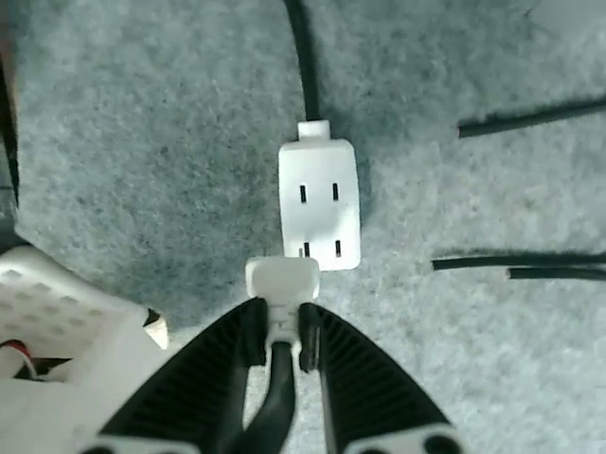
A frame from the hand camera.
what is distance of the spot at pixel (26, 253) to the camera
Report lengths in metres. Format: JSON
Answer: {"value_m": 0.165}
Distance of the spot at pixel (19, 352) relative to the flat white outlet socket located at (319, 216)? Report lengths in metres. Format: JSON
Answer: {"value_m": 0.129}
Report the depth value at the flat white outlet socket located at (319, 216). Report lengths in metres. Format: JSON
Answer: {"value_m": 0.166}
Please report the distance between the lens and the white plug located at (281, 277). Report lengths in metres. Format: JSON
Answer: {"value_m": 0.134}
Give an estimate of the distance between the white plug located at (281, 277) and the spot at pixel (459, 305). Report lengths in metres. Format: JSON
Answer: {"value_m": 0.108}
